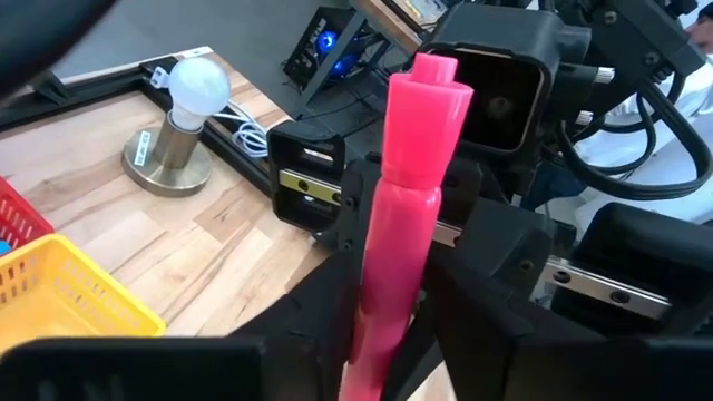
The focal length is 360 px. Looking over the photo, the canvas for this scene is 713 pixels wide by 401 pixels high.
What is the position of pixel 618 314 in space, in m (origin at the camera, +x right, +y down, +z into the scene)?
(0.106, 0.045, 0.146)

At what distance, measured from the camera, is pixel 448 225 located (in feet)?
0.46

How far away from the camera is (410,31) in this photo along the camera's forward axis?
63.54 inches

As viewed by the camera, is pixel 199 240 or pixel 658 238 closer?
pixel 658 238

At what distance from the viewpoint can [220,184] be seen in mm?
472

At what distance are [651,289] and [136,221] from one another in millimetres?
423

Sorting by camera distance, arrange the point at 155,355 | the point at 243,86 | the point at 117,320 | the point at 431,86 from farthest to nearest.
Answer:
1. the point at 243,86
2. the point at 117,320
3. the point at 431,86
4. the point at 155,355

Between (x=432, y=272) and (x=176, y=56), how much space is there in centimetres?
60.8

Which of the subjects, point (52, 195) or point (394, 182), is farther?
point (52, 195)

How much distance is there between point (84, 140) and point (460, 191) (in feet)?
1.43

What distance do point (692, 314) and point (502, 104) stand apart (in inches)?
4.02

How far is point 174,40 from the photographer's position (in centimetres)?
182.0

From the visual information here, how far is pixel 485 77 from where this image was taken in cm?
13.5

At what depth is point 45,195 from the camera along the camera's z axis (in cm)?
34.1

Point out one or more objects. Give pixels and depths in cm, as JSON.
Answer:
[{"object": "plain pink marker", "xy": [407, 212], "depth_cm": 8.6}]

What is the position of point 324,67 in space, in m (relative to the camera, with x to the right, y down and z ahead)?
(-0.190, -0.752, 1.985)

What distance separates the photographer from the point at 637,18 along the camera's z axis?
0.520ft

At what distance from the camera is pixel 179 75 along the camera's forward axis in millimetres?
350
